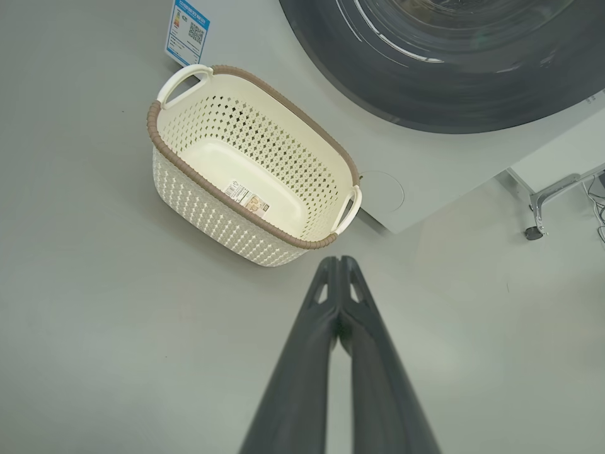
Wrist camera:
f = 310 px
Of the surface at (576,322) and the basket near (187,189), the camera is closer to the basket near (187,189).
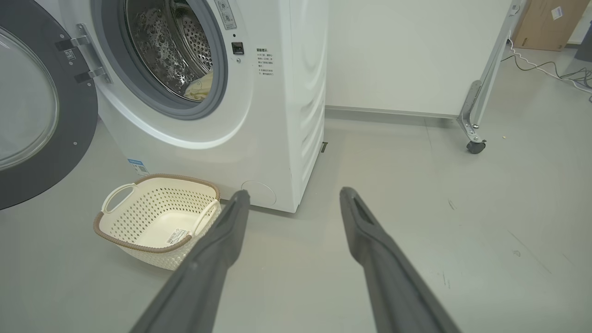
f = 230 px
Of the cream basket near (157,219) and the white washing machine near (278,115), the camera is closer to the white washing machine.
